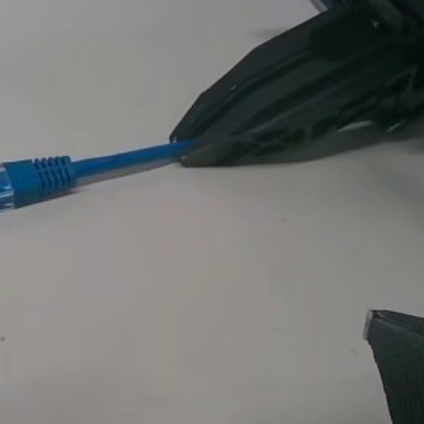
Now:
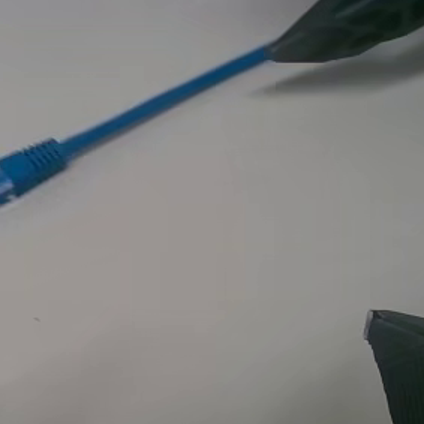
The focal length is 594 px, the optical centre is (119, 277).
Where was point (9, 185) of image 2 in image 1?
[10, 192]
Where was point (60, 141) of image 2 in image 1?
[74, 161]
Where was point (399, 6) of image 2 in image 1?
moved
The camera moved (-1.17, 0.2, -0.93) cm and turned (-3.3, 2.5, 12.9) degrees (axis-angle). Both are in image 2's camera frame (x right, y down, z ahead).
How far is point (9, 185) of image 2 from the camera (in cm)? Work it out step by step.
Match in image 1: (10, 192)
Lens distortion: small
Corrected for the turn = (10, 192) rotated by (3.3, -2.5, -12.9) degrees = (-38, 186)
Disparity in x = -38 - 9 = -47 px
Pixels from centre = -38 - 119 = -157 px
Depth = (focal length × move right - pixels from centre × move ahead) / disparity = (594 × (-1.17) - (-157) × (-0.93)) / (-47) = (-694.98 - 146.01) / (-47) = -840.99 / (-47) = 17.9 cm
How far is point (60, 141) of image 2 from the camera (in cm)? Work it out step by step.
Match in image 1: (74, 161)
Lens distortion: small
Corrected for the turn = (74, 161) rotated by (3.3, -2.5, -12.9) degrees = (18, 141)
Disparity in x = 18 - 60 = -42 px
Pixels from centre = 18 - 119 = -101 px
Depth = (focal length × move right - pixels from centre × move ahead) / disparity = (594 × (-1.17) - (-101) × (-0.93)) / (-42) = (-694.98 - 93.93) / (-42) = -788.91 / (-42) = 18.8 cm
